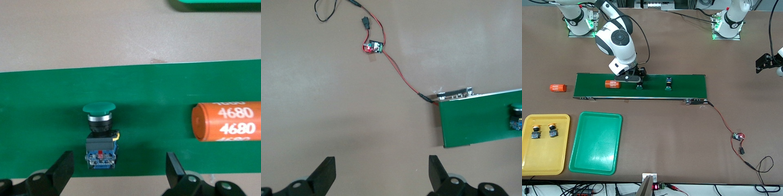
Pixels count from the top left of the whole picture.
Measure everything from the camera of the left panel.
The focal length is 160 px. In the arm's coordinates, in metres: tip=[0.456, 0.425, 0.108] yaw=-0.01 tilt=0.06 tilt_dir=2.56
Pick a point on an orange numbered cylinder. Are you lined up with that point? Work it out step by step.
Orange numbered cylinder: pixel (228, 121)
Where the gripper would land: (124, 141)
Offset right in the image: about 0.113 m
Offset up in the image: about 0.034 m
Image right, in the arm's axes = (cos(yaw), sin(yaw)) = (cos(-0.01), sin(-0.01)) = (1.000, -0.010)
Image up, in the arm's axes = (-sin(yaw), cos(yaw)) = (0.010, 1.000)
Move = offset right * image right + offset up * image up = 0.113 * (1.000, -0.010) + 0.034 * (0.010, 1.000) = (0.113, 0.033) m
Target = tip + move = (0.456, 0.425) + (0.113, 0.033) = (0.569, 0.458) m
Length of the move = sqrt(0.113^2 + 0.033^2) = 0.118 m
Lined up (within 0.02 m)? 0.118 >= 0.02, so no
